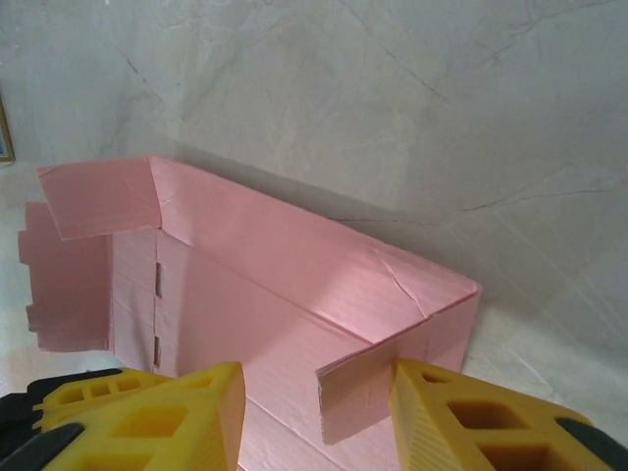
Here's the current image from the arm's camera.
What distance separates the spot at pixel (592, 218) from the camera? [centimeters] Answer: 8.9 cm.
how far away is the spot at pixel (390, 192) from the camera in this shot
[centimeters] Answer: 11.7 cm.
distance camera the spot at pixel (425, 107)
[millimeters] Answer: 106 mm.
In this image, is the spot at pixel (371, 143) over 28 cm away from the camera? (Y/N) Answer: N.
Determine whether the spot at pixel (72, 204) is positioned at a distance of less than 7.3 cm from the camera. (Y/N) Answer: N.
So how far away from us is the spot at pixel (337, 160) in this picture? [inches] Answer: 4.9 in.
